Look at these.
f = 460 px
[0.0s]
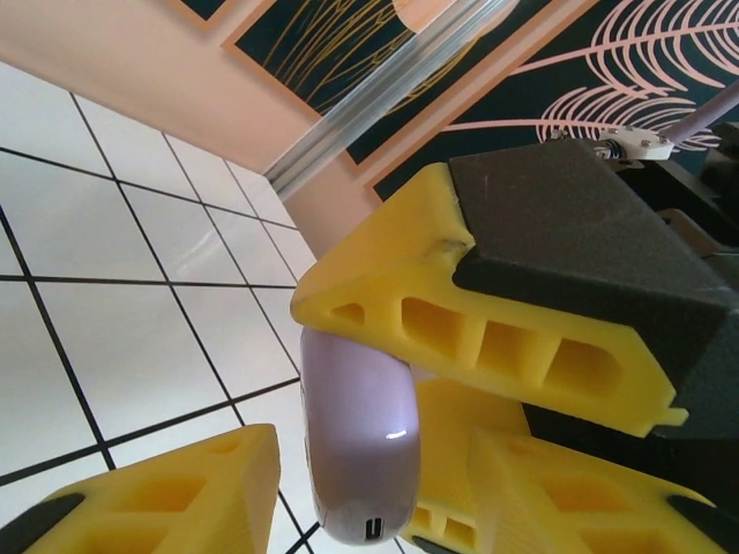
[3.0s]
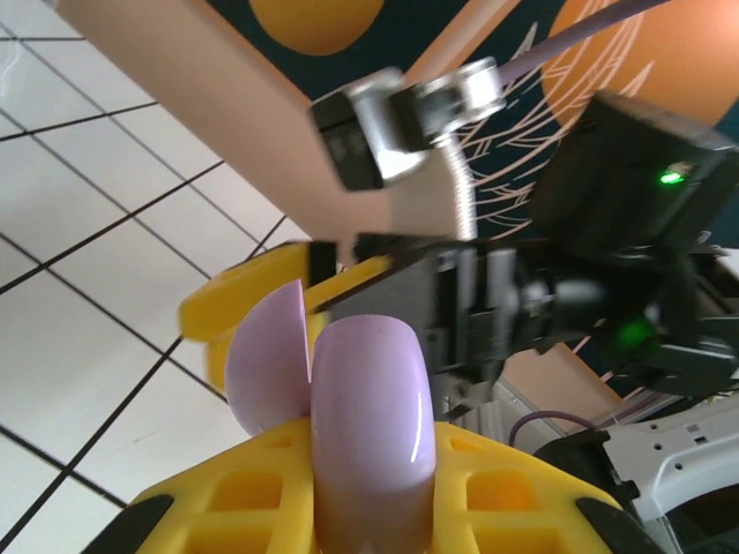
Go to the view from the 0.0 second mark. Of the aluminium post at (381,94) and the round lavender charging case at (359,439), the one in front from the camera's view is the round lavender charging case.
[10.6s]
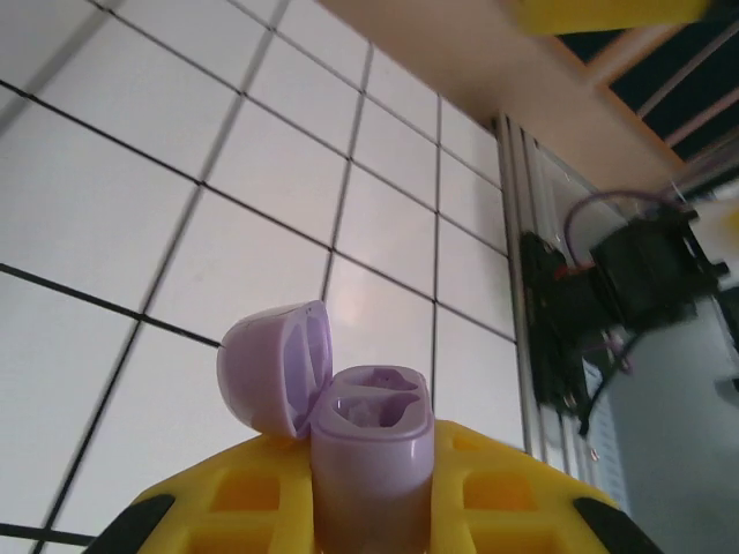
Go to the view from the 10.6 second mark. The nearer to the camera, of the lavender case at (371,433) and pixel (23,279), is the lavender case at (371,433).
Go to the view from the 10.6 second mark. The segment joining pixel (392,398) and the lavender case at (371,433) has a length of 14 millimetres.
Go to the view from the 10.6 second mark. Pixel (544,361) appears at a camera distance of 420 millimetres.
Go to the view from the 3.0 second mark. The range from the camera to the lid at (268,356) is 91 millimetres.
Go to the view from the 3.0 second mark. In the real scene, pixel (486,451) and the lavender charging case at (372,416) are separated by 23 millimetres, point to point.
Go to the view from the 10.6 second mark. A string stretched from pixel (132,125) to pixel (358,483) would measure 289 millimetres.
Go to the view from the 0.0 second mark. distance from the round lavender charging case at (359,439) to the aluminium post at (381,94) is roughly 656 millimetres
